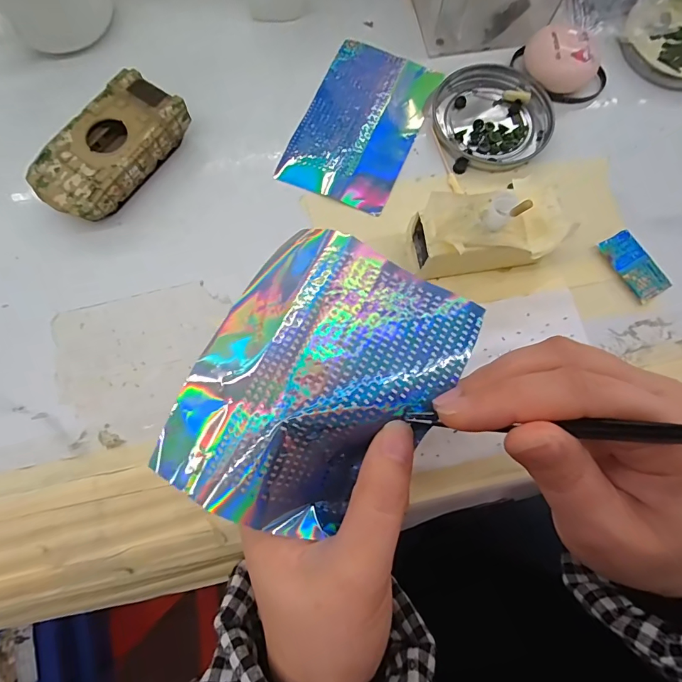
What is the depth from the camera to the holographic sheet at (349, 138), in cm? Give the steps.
Edge pixels: (391, 54), (325, 197)
True size parallel to the image plane ≈ 10.7 cm
Size in pixels = sqrt((391 - 325)^2 + (197 - 54)^2) = 157 px
Focal length ≈ 410 px
Distance = focal length * true size / size in pixels = 410 * 10.7 / 157 = 27.9 cm
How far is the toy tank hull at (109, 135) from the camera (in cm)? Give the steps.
Edge pixels: (165, 92), (53, 208)
True size parallel to the image plane ≈ 10.1 cm
Size in pixels = sqrt((165 - 53)^2 + (208 - 92)^2) = 161 px
Distance = focal length * true size / size in pixels = 410 * 10.1 / 161 = 25.7 cm
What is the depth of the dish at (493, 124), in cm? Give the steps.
Edge pixels: (432, 117), (555, 118)
True size parallel to the image plane ≈ 8.3 cm
Size in pixels = sqrt((555 - 432)^2 + (118 - 117)^2) = 123 px
Distance = focal length * true size / size in pixels = 410 * 8.3 / 123 = 27.7 cm
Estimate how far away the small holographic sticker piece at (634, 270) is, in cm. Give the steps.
Edge pixels: (610, 237), (658, 295)
True size parallel to the image plane ≈ 4.7 cm
Size in pixels = sqrt((658 - 610)^2 + (295 - 237)^2) = 75 px
Distance = focal length * true size / size in pixels = 410 * 4.7 / 75 = 25.7 cm
